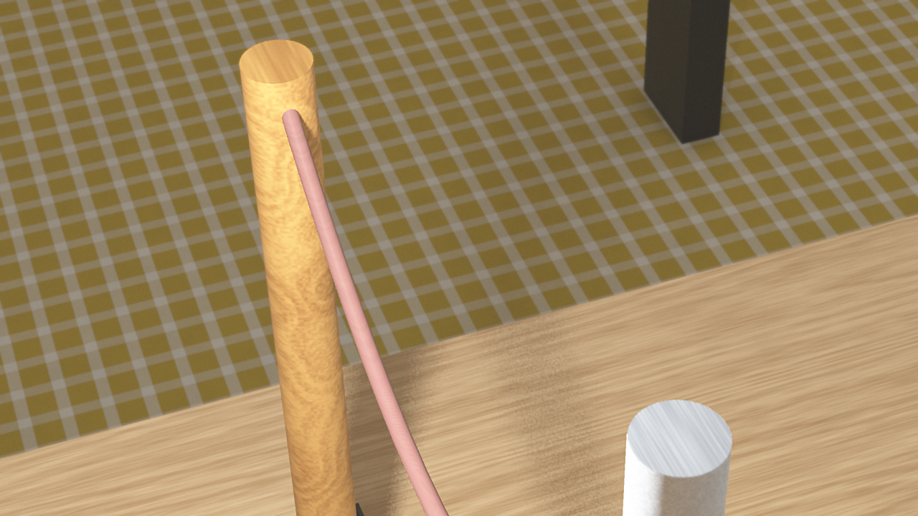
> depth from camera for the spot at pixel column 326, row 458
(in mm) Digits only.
677
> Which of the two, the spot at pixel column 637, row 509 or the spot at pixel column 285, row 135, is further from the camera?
spot at pixel column 285, row 135
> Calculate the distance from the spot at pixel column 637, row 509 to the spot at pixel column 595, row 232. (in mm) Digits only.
1728
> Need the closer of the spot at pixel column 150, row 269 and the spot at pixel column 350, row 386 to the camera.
spot at pixel column 350, row 386
